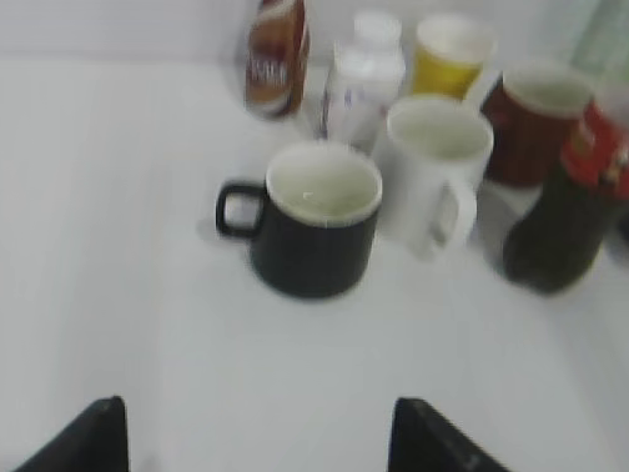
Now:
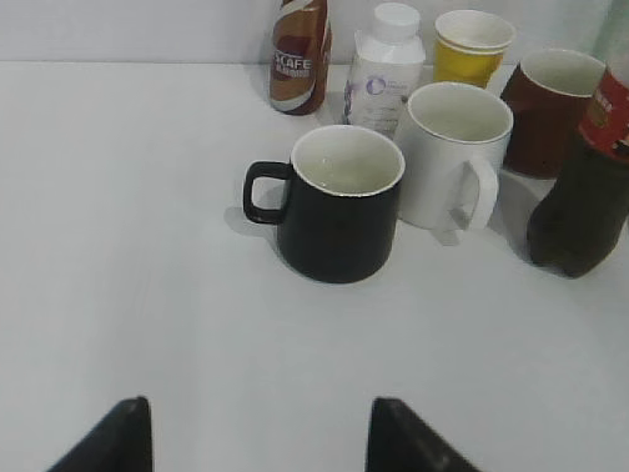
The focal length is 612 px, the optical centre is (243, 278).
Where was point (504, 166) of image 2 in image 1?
[483, 181]
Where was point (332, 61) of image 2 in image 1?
[310, 64]
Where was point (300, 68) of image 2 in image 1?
[276, 73]
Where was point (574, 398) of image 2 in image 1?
[548, 428]
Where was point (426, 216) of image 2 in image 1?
[403, 232]
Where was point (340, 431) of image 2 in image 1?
[313, 464]
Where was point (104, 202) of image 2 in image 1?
[71, 213]
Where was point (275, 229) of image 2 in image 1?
[248, 242]
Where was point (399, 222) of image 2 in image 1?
[376, 238]
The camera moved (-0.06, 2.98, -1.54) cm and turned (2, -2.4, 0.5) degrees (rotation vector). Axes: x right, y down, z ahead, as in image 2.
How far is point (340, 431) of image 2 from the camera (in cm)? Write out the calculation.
Same point in image 1: (313, 464)
Lens distortion: small
With the camera's turn undone = (313, 464) rotated by (-2, 2.4, -0.5) degrees = (342, 488)
Parallax in y = 488 - 431 = 57 px
Pixels from centre = 488 - 278 = 210 px
Depth = (focal length × move down - pixels from centre × move ahead) / parallax = (612 × 2.98 - 210 × (-1.54)) / 57 = (1823.76 - (-323.4)) / 57 = 2147.16 / 57 = 37.7 cm
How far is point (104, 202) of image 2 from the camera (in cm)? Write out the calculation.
Same point in image 1: (71, 213)
Lens distortion: small
With the camera's turn undone = (71, 213) rotated by (-2, 2.4, -0.5) degrees = (98, 236)
Parallax in y = 236 - 202 = 34 px
Pixels from centre = 236 - 278 = -42 px
Depth = (focal length × move down - pixels from centre × move ahead) / parallax = (612 × 2.98 - (-42) × (-1.54)) / 34 = (1823.76 - 64.68) / 34 = 1759.08 / 34 = 51.7 cm
